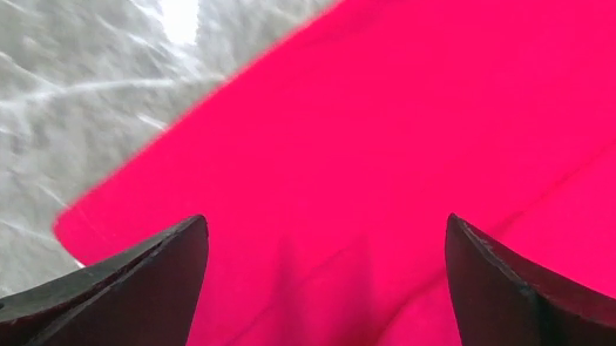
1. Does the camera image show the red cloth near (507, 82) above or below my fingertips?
above
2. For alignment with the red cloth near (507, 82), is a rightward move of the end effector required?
yes
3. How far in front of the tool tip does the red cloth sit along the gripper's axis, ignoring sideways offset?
0.108 m
